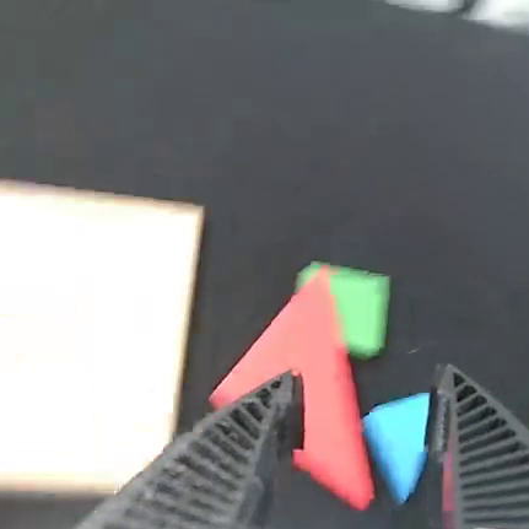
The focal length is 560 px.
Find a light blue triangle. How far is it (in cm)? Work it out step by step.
Pixel: (397, 442)
Endpoints: (396, 399), (396, 503)
Size in the image = 503 - 399 = 104 px
Actual size ≈ 3.6 cm
Distance from the camera = focal length × actual size / size in the image = 560 × 3.6 / 104 = 19.4 cm
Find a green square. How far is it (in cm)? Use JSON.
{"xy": [356, 307], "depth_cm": 21.8}
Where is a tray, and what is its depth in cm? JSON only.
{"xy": [68, 332], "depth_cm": 20.5}
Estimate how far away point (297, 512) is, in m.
0.189
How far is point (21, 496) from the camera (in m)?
0.177
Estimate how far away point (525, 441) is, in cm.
9.9
